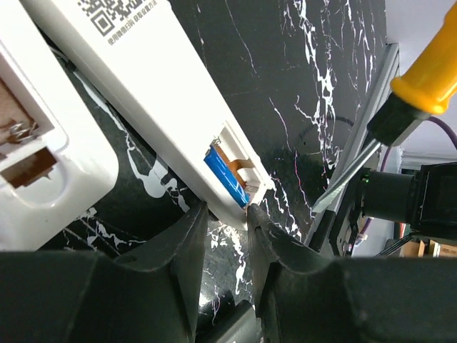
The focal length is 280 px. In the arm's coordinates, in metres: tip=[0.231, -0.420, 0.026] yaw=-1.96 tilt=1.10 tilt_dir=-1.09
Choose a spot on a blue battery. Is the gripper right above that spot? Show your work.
Blue battery: pixel (213, 158)
Spot straight below the gripper: (225, 210)
Offset right in the picture ≈ -0.017 m
Offset up in the picture ≈ 0.029 m
Picture right, in the arm's axes = (cos(yaw), sin(yaw)) = (cos(-1.96), sin(-1.96)) = (-0.379, -0.925)
Picture up, in the arm's axes = (-sin(yaw), cos(yaw)) = (0.925, -0.379)
Move = offset right × picture right + offset up × picture up = -0.017 × (-0.379, -0.925) + 0.029 × (0.925, -0.379) = (0.033, 0.005) m
New position = tip + move = (0.231, -0.420) + (0.033, 0.005) = (0.264, -0.415) m
Length of the move = √(0.033² + 0.005²) = 0.033 m
Lined up (within 0.02 m)? 0.033 ≥ 0.02, so no
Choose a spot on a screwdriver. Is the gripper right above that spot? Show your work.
Screwdriver: pixel (421, 94)
Spot straight below the gripper: (225, 210)
Offset right in the picture ≈ -0.008 m, ignoring height (the point only appears right of the landing spot because of the viewpoint)
Offset up in the picture ≈ 0.052 m
Picture right, in the arm's axes = (cos(yaw), sin(yaw)) = (cos(-1.96), sin(-1.96)) = (-0.379, -0.925)
Picture up, in the arm's axes = (-sin(yaw), cos(yaw)) = (0.925, -0.379)
Move = offset right × picture right + offset up × picture up = -0.008 × (-0.379, -0.925) + 0.052 × (0.925, -0.379) = (0.051, -0.012) m
New position = tip + move = (0.231, -0.420) + (0.051, -0.012) = (0.282, -0.432) m
Length of the move = √(0.051² + (-0.012)²) = 0.052 m
Lined up (within 0.02 m)? 0.052 ≥ 0.02, so no
